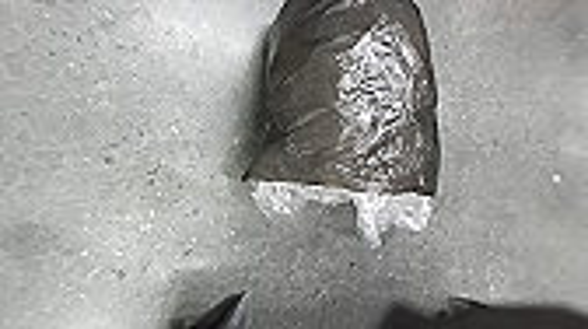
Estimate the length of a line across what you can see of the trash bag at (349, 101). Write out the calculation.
Real size ≈ 23.5 cm
Opposite edges: (264, 101), (435, 101)
Size in pixels = 435 - 264 = 171 px
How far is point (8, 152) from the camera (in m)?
0.44
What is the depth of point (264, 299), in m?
0.58
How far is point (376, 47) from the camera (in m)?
0.41
